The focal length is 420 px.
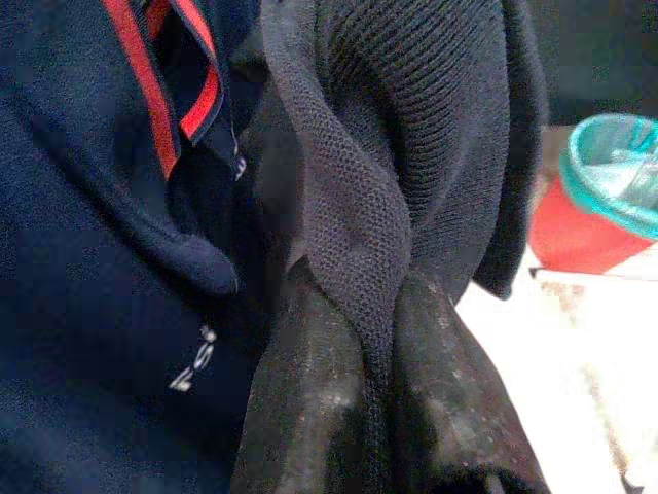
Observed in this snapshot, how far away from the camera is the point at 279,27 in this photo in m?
0.080

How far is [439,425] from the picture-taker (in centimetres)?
5.4

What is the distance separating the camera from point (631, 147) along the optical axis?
0.700 meters

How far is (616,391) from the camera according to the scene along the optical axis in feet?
2.361

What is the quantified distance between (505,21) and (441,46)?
0.081ft

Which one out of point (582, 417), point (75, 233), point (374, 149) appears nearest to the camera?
point (374, 149)

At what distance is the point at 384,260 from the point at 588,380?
2.714 feet

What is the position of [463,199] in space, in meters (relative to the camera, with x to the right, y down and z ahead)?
(0.034, -0.012, 0.107)

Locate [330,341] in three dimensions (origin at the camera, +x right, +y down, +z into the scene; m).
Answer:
(0.000, 0.014, 0.063)

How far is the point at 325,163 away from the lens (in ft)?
0.236

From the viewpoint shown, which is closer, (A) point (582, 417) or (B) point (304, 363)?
(B) point (304, 363)

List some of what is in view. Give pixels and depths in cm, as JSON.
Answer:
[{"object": "dark garment", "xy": [392, 185], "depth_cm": 7.3}]

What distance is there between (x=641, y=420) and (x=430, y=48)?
86.5 centimetres

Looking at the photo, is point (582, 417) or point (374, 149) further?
point (582, 417)

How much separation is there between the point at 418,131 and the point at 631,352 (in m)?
0.899

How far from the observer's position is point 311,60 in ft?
0.253

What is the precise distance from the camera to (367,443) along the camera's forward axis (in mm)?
62

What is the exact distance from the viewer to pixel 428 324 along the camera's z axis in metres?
0.067
